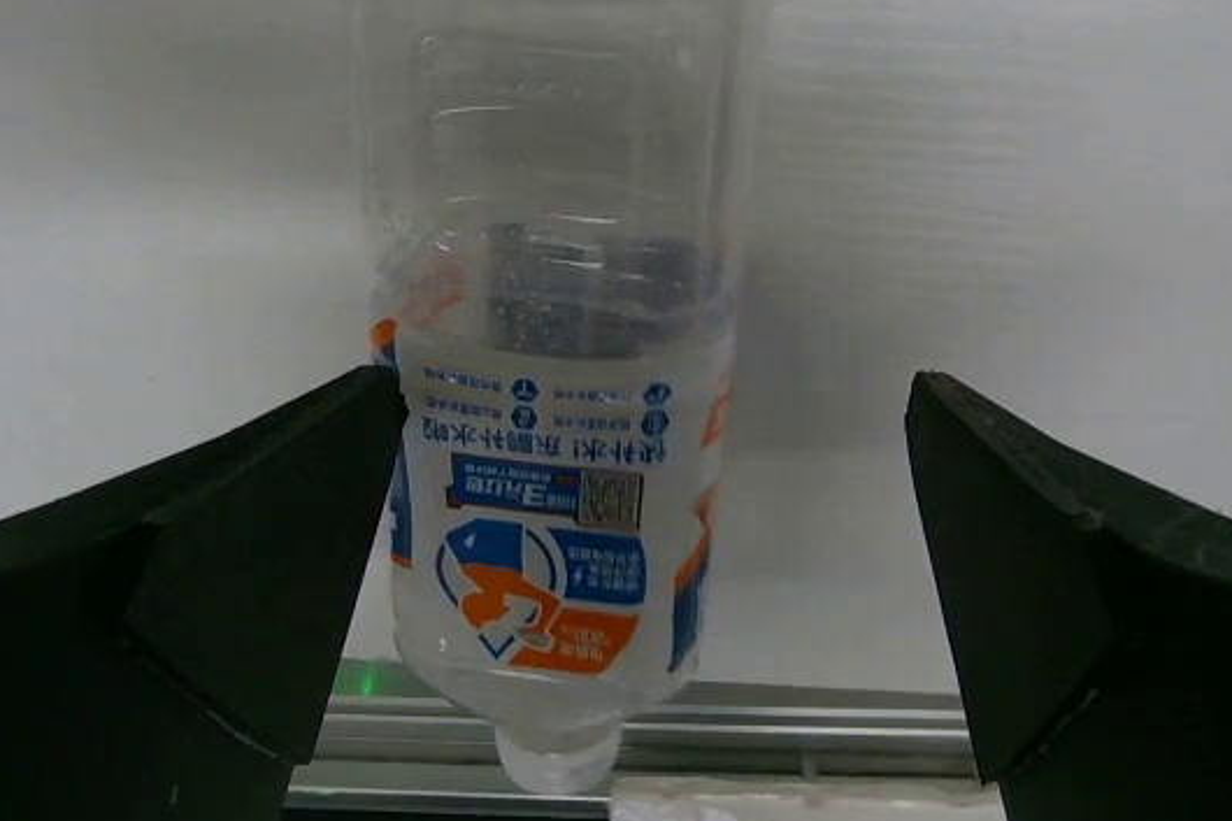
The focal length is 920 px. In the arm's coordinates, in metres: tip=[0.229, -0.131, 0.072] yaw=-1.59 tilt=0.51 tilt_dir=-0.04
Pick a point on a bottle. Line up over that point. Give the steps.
Bottle: pixel (552, 36)
Where the gripper would land: (649, 390)
Offset right in the image ≈ -0.021 m
Offset up in the image ≈ 0.050 m
Image right, in the arm's axes = (cos(yaw), sin(yaw)) = (cos(-1.59), sin(-1.59)) = (-0.019, -1.000)
Image up, in the arm's axes = (-sin(yaw), cos(yaw)) = (1.000, -0.019)
Move = offset right · image right + offset up · image up = -0.021 · (-0.019, -1.000) + 0.050 · (1.000, -0.019) = (0.050, 0.020) m
New position = tip + move = (0.229, -0.131) + (0.050, 0.020) = (0.279, -0.111) m
Distance to move = √(0.050² + 0.020²) = 0.054 m
Already lined up (within 0.02 m)? 0.054 ≥ 0.02, so no
